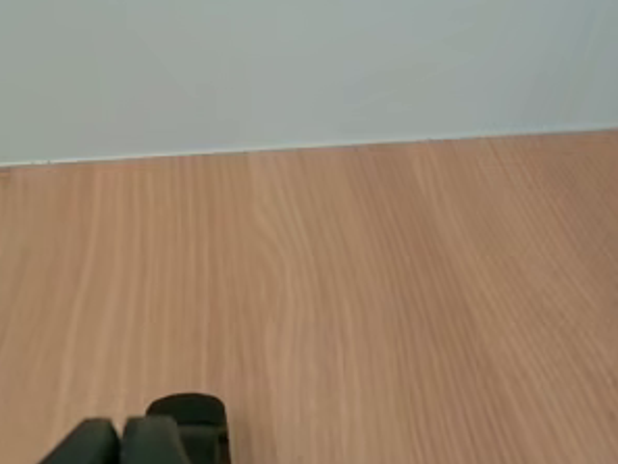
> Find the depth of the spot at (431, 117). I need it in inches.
I'd estimate 17.2 in.
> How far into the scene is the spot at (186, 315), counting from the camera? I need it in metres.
I'd estimate 0.327 m.
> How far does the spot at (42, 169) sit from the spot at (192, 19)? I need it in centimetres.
Best guess: 11.5 cm.
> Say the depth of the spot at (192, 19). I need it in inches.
I'd estimate 15.3 in.
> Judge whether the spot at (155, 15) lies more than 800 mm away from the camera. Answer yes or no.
no
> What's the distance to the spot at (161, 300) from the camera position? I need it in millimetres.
Approximately 335 mm.
